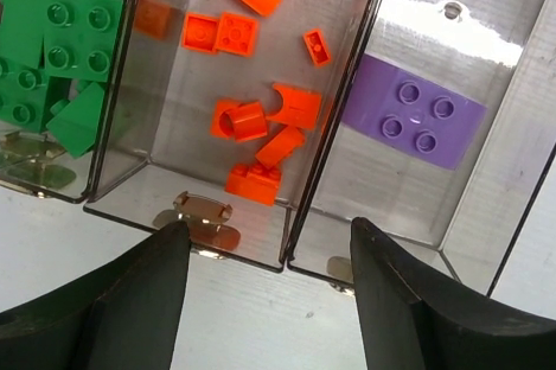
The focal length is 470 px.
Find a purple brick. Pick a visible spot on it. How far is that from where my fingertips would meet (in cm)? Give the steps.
Where the fingertips would meet: pixel (269, 230), depth ≈ 14.9 cm
Purple brick: pixel (414, 115), depth ≈ 20.0 cm
Ahead = object depth - fingertip depth = 20.0 - 14.9 = 5.1 cm
Right of the fingertips ≈ 6.0 cm
Down from the fingertips ≈ -4.2 cm
Straight-line distance = √(ahead² + right² + down²) = √(5.1² + 6.0² + (-4.2)²) = 8.9 cm
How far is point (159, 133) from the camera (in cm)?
23.1
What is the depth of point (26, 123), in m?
0.210
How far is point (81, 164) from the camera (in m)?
0.199
